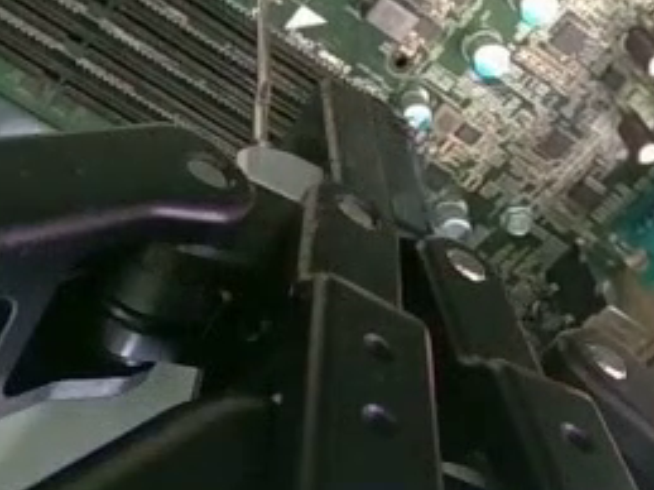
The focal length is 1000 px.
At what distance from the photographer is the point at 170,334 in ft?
0.36

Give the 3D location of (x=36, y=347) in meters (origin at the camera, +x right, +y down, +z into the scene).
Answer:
(-0.030, 0.011, 0.103)

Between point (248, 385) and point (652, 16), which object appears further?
point (652, 16)

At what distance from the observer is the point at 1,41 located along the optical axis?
0.694 ft

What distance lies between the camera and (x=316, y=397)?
0.08 metres

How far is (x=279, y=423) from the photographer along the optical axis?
8.6 cm

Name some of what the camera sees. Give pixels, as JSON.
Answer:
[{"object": "thin wire lever", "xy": [263, 49]}]

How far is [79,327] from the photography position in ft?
0.35

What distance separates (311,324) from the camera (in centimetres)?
9.3

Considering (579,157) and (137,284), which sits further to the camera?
(579,157)

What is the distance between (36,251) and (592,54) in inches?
6.59

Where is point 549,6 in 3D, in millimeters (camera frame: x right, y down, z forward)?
(47, -50, 210)

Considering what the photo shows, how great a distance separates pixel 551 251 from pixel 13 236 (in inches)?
7.48

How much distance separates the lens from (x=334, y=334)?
3.63 inches

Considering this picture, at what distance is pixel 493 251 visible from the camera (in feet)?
0.84

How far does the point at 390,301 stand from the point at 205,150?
0.092 feet

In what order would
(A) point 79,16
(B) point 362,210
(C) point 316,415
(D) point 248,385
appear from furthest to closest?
(A) point 79,16 → (B) point 362,210 → (D) point 248,385 → (C) point 316,415

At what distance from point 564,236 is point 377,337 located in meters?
0.17
